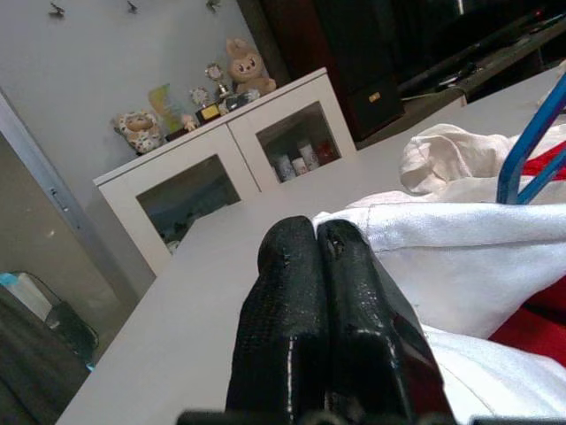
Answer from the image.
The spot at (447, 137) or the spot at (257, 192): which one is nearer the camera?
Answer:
The spot at (447, 137)
